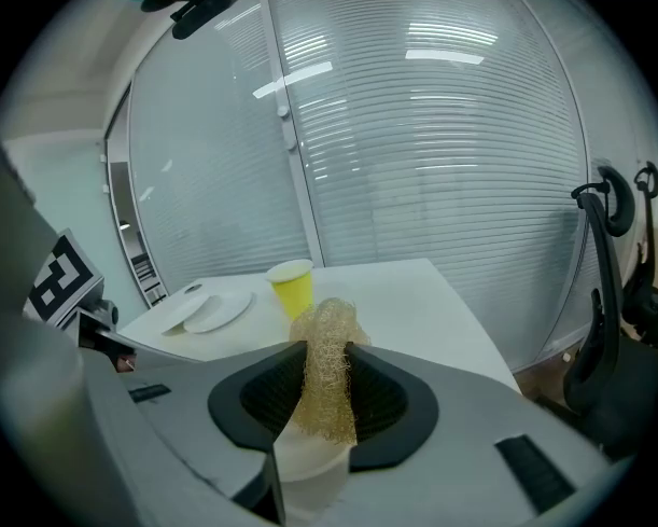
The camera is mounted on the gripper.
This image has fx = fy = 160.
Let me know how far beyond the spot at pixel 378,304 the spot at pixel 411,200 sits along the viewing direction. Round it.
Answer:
Approx. 12 cm.
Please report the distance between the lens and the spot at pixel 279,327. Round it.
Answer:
Approx. 23 cm.
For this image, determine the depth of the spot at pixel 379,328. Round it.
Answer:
Approx. 19 cm.
